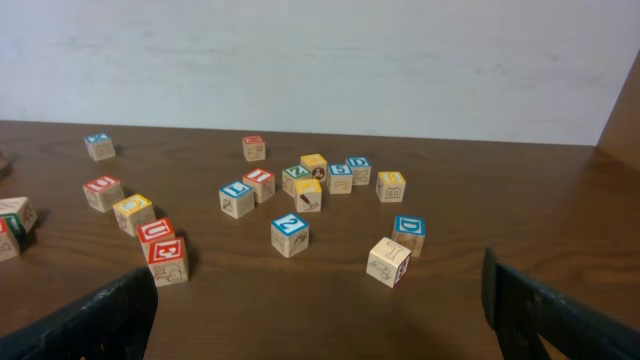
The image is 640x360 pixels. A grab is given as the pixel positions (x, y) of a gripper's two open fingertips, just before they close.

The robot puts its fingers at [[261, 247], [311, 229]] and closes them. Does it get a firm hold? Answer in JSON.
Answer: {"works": true}

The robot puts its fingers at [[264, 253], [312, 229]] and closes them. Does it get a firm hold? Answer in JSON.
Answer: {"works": true}

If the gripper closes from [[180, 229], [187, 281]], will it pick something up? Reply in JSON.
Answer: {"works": true}

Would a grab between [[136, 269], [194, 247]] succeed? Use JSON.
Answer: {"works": true}

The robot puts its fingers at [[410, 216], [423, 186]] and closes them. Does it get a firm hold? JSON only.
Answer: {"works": false, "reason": "misses"}

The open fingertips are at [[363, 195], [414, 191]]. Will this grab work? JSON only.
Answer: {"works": true}

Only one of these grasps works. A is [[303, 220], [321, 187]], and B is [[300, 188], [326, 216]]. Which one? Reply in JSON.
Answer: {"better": "A", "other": "blocked"}

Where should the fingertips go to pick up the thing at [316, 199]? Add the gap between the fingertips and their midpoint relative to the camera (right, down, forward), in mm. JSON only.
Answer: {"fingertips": [[286, 207], [325, 196]], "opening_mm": 56, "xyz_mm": [-13, 30, 413]}

